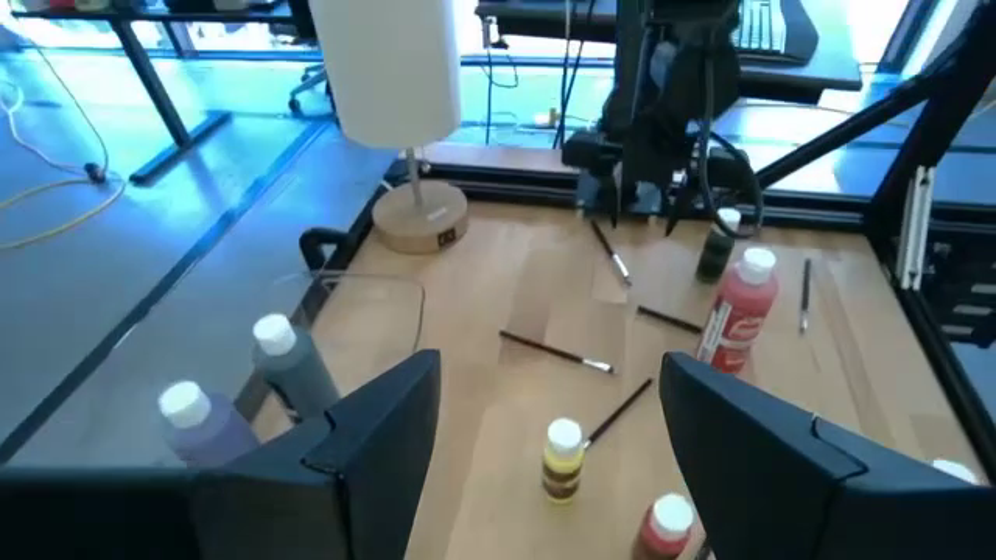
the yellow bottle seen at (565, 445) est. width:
31 mm
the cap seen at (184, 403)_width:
33 mm
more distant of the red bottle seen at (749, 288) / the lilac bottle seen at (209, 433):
the red bottle
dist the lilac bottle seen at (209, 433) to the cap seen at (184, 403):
31 mm
